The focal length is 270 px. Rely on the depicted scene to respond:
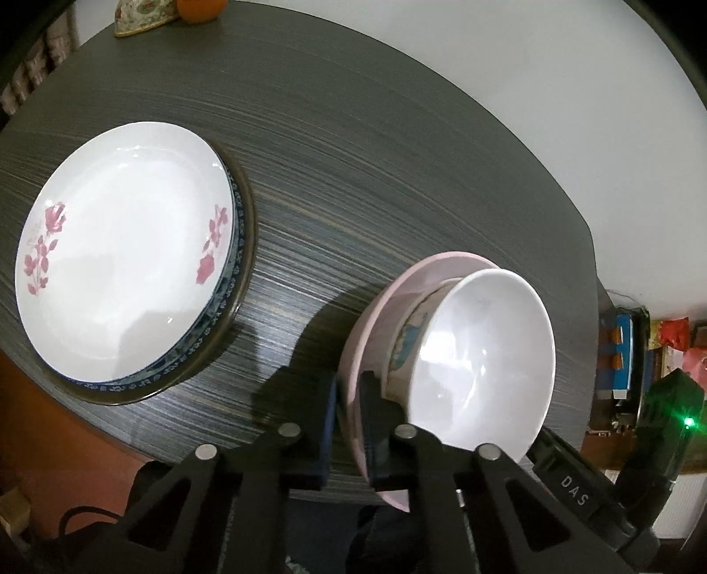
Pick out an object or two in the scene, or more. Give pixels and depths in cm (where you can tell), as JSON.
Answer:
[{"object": "dark striped table", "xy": [398, 155], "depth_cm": 24.8}, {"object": "pink plate", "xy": [419, 274]}, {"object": "white bowl", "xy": [481, 353], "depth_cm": 14.6}]

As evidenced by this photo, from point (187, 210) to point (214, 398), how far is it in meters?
0.132

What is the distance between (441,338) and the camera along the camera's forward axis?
15.1cm

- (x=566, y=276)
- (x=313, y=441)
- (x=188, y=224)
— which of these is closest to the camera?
(x=313, y=441)

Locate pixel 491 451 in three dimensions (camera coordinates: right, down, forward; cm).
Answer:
(4.2, 4.3, 6.4)

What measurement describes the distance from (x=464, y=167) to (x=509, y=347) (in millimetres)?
255

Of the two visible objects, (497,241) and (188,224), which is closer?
(188,224)

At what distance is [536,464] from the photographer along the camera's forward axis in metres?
0.092

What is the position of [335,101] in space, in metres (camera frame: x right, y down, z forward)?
(-0.016, -0.214, 0.230)

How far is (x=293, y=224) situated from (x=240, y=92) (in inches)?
6.35

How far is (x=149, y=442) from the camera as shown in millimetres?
141

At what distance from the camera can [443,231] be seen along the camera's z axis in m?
0.254

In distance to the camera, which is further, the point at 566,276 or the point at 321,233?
the point at 566,276

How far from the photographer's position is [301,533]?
19.4 centimetres

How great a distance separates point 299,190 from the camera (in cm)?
20.4

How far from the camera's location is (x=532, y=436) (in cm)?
10.8

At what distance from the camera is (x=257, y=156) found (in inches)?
7.59

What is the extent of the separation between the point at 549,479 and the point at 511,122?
56.9cm
